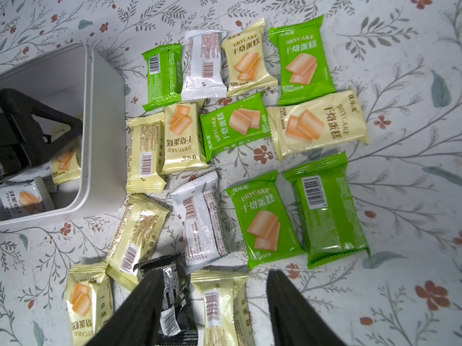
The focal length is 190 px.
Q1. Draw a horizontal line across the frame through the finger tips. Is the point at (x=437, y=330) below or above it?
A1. Below

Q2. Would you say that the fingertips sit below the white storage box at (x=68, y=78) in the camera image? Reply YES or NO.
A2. YES

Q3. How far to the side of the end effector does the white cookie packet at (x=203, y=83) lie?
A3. Left 1.8 centimeters

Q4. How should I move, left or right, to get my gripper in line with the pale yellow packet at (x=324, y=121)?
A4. Right

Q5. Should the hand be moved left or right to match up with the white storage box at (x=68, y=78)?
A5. Left

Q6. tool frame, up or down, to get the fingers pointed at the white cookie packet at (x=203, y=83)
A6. Up

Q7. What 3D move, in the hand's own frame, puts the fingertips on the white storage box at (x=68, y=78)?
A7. Left 21.9 centimeters, up 7.2 centimeters, forward 24.3 centimeters

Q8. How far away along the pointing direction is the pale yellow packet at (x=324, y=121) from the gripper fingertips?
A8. 11.8 centimeters

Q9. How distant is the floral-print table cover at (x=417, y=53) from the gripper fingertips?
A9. 26.1 centimeters

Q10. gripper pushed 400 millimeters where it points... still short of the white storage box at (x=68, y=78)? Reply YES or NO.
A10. NO

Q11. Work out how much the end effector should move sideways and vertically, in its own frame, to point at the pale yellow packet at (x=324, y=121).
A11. Right 9.8 centimeters, up 4.4 centimeters

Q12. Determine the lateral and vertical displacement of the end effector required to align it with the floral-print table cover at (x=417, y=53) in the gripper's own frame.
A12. Right 18.9 centimeters, up 9.8 centimeters

